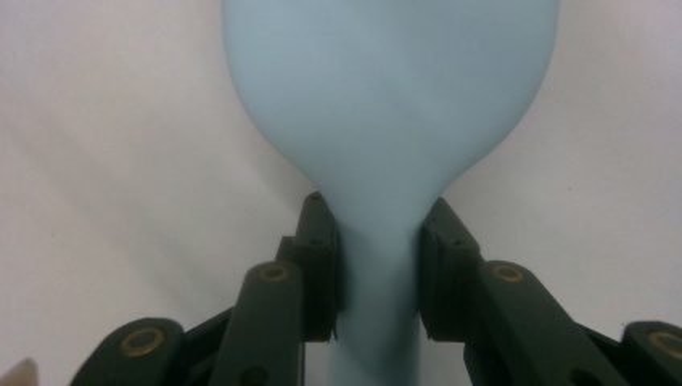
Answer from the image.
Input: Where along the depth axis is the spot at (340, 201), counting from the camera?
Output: 8.2 cm
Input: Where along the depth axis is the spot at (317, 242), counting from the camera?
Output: 7.5 cm
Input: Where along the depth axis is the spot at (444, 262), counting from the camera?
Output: 7.3 cm
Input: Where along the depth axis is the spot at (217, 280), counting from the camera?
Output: 13.6 cm
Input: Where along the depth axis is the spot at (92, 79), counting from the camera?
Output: 14.1 cm
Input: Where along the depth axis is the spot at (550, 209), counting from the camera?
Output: 12.9 cm
